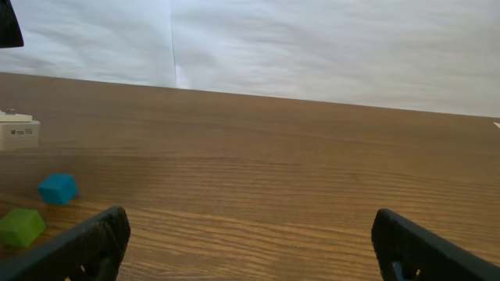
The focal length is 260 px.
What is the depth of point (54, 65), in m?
0.641
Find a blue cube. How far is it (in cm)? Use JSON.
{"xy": [58, 188], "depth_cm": 29.9}
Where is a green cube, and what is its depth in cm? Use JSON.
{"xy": [21, 226], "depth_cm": 25.4}
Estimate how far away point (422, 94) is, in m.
0.593
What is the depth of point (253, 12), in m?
0.529
